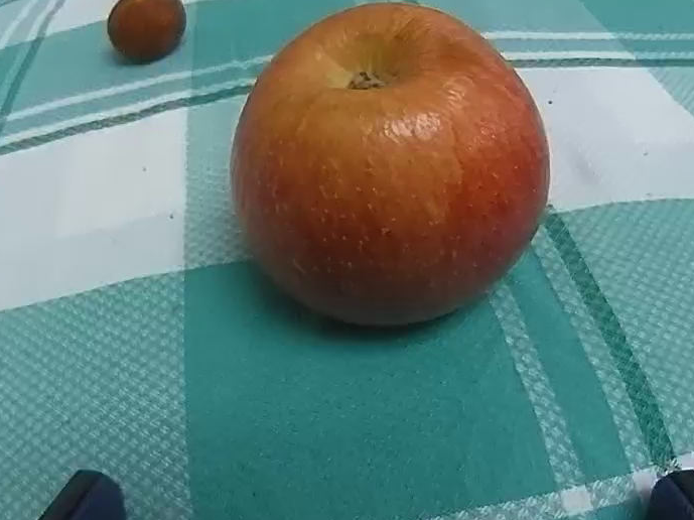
### Coming at the small reddish-brown fruit at [145, 23] from the side opposite the red apple: is that the right or left in the camera image?
(A) right
(B) left
(B)

### If y coordinates were measured upward from the bottom edge of the photo, which of the red apple or the small reddish-brown fruit at [145, 23] would have the smaller y?
(A) the small reddish-brown fruit
(B) the red apple
(B)

### Applying a synthetic depth-of-field filter focused right near the lens, which would lose less detail, the red apple or the small reddish-brown fruit at [145, 23]?
(A) the red apple
(B) the small reddish-brown fruit
(A)

### Would pushing the small reddish-brown fruit at [145, 23] to the right, as seen from the camera, move it toward the red apple?
(A) yes
(B) no
(A)

### The left gripper takes the red apple and the right gripper takes the small reddish-brown fruit at [145, 23], both held across their width. Which gripper is opened further, right arm or left arm?
(A) right arm
(B) left arm
(B)

### If you swept your eyes up from the bottom edge of the picture, which of the small reddish-brown fruit at [145, 23] or the red apple would you come to first?
(A) the red apple
(B) the small reddish-brown fruit
(A)

